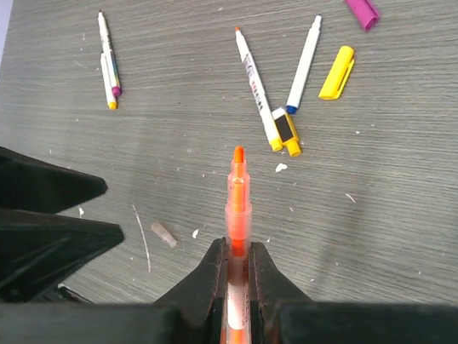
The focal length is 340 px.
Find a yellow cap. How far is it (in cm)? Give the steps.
Location: (334, 84)
Endpoints: (327, 99), (350, 48)
Size in pixels = sqrt((350 - 327)**2 + (99 - 48)**2) = 56 px
True size ~ 4.2 cm
Depth = focal length * true size / size in pixels = 340 * 4.2 / 56 = 25.5 cm
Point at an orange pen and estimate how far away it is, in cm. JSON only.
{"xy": [237, 208], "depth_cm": 12.2}
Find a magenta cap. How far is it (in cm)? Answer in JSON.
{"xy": [370, 19], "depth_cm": 24.8}
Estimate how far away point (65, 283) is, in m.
0.429
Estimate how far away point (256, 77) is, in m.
0.298
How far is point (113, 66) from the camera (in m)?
0.409
